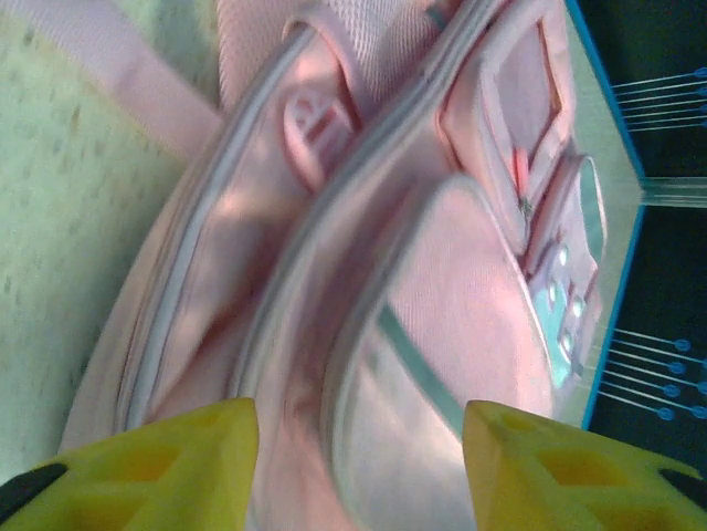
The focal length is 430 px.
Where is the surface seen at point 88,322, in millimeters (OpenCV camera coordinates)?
(-104, 23, 168)

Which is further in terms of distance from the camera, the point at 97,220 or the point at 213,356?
the point at 97,220

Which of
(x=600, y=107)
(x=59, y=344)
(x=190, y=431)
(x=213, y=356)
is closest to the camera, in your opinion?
(x=190, y=431)

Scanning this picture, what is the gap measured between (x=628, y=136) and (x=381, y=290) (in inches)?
25.80

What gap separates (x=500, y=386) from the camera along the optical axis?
9.00 inches

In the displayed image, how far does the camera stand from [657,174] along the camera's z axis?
0.724m

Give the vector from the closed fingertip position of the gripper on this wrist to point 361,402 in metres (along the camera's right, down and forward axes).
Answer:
(0.001, 0.010, 0.046)

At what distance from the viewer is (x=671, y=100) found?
0.556 m

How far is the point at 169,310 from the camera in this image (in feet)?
0.428

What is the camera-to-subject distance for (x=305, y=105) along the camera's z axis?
0.163m

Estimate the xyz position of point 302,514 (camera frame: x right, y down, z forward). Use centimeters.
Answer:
(-1.8, 9.0, 15.3)

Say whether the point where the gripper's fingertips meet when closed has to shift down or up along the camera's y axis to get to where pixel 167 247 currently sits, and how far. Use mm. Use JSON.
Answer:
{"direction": "up", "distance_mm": 40}

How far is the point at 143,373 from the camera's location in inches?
4.92

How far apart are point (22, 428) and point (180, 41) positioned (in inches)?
6.41

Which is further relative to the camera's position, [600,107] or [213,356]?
[600,107]

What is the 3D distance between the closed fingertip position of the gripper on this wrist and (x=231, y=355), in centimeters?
5.7

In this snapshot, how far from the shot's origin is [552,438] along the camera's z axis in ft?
0.233

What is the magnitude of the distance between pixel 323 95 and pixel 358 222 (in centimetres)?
5.5

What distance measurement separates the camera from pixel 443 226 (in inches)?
6.91

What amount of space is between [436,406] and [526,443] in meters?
0.109

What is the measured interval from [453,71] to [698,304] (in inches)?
27.97

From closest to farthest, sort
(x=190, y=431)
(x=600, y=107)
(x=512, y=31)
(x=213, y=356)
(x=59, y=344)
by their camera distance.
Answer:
(x=190, y=431), (x=213, y=356), (x=59, y=344), (x=512, y=31), (x=600, y=107)

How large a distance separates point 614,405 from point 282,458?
741 millimetres

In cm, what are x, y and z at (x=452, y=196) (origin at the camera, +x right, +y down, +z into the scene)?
(4.1, -2.8, 17.8)

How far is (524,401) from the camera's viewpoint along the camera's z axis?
256mm

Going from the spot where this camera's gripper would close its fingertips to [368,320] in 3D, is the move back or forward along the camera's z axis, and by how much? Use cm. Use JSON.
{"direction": "forward", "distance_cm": 4.8}
